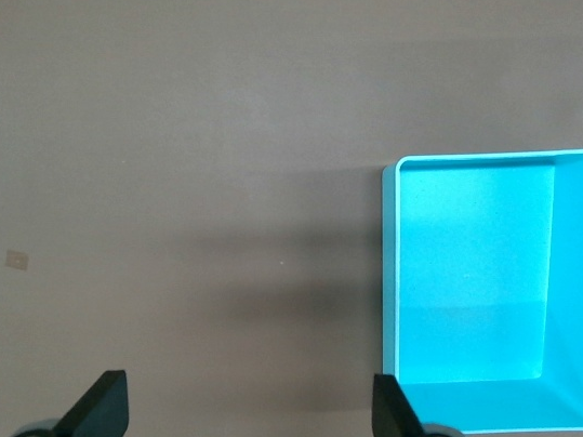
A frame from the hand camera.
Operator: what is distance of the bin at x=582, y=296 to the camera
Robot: Its depth is about 49.9 cm.
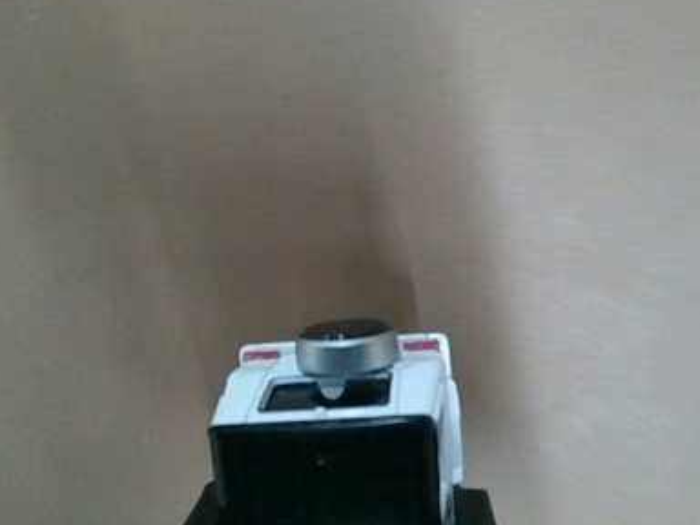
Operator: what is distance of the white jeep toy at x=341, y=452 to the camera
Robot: Its depth is about 13.6 cm.
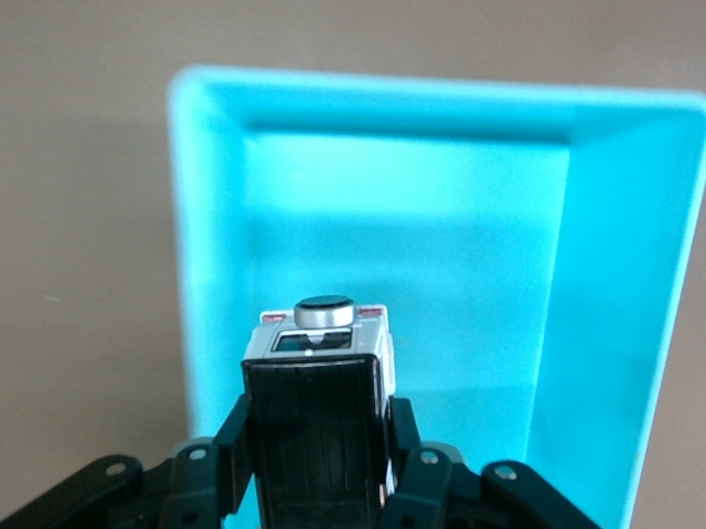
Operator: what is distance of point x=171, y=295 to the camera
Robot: Its depth is about 29.4 cm.
